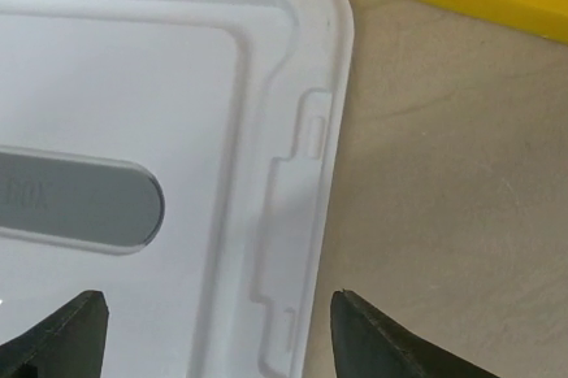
Operator: left or right to line up w/ the white lid at (146, 64)?
Robot: Left.
Operator: how far do the fingers have to go forward to get to the white lid at (146, 64)
(Unit: m)
Robot: 0.116 m.
